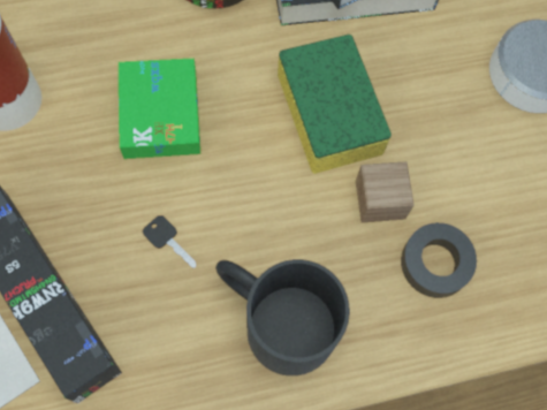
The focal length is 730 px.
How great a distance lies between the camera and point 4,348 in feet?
1.907

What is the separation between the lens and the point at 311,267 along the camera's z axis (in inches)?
21.13

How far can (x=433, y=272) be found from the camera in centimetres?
61.6

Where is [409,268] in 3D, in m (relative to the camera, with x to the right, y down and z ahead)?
(0.112, 0.052, 0.596)

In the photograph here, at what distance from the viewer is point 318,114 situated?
61.7cm

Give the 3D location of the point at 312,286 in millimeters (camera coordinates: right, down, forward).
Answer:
(31, 64, 582)

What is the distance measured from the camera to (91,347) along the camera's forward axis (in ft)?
1.780

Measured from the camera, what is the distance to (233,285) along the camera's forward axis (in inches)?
22.78

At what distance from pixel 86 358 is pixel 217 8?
34.2cm

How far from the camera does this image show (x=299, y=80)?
62.8 cm

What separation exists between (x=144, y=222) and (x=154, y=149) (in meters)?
0.063

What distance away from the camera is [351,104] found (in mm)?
622
